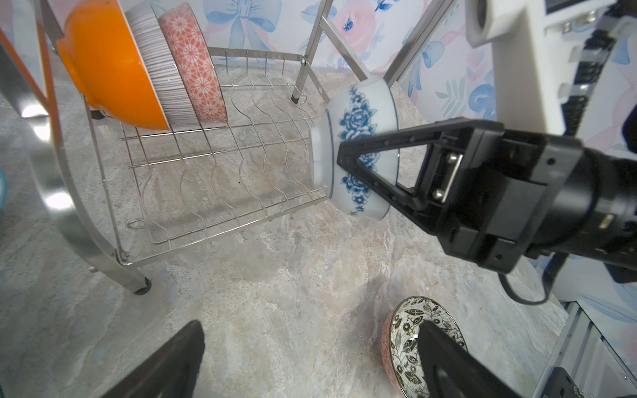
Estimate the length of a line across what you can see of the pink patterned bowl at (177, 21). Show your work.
Actual size ≈ 3.3 cm
Opposite edges: (179, 73), (211, 60)
Size in the image = √((211 − 179)² + (73 − 60)²) = 35 px
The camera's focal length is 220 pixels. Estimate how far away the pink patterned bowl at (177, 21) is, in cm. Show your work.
Distance from the camera = focal length × actual size ÷ size in the image = 220 × 3.3 ÷ 35 = 20.7 cm
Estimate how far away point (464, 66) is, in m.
0.59
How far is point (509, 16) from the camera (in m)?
0.11
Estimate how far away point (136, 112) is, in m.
0.21
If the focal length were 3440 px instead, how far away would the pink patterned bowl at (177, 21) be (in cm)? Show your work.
Distance from the camera = focal length × actual size ÷ size in the image = 3440 × 3.3 ÷ 35 = 324.3 cm
